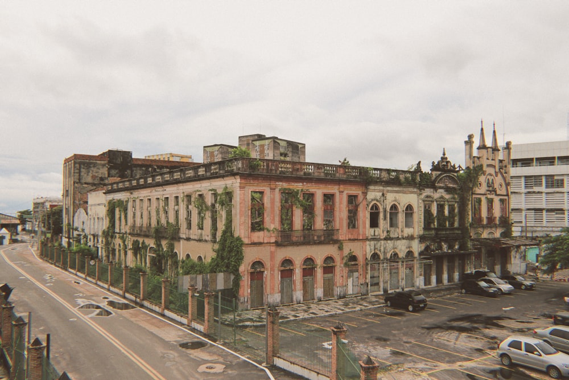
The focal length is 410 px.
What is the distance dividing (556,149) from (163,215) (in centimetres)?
6486

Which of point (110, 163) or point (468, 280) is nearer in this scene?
point (468, 280)

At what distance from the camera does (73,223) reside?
69.1 meters

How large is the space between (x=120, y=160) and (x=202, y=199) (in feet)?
131

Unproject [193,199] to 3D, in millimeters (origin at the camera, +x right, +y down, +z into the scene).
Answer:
(-8060, 809, 36250)

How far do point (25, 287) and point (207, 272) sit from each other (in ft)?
63.8

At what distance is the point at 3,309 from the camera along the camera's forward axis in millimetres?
19484

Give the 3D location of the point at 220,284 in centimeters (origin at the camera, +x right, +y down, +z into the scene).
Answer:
(-461, 681, 2941)

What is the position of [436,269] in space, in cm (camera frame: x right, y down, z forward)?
(1598, 830, 4284)

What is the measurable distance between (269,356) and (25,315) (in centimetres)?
1877

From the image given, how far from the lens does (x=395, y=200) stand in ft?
129

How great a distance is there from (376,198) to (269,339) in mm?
21714

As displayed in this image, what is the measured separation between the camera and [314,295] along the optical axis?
33688mm

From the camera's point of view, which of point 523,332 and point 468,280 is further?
point 468,280

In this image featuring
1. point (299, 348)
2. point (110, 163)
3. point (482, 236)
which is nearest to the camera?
point (299, 348)

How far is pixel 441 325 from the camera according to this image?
87.7ft

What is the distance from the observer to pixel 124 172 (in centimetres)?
6900

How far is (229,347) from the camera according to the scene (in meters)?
21.8

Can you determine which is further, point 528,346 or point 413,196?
point 413,196

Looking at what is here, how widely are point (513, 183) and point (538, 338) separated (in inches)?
2214

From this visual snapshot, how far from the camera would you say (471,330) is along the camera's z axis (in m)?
25.6

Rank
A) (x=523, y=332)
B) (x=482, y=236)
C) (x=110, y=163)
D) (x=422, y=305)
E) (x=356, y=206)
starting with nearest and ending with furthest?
(x=523, y=332)
(x=422, y=305)
(x=356, y=206)
(x=482, y=236)
(x=110, y=163)

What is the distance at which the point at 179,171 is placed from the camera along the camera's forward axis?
128ft
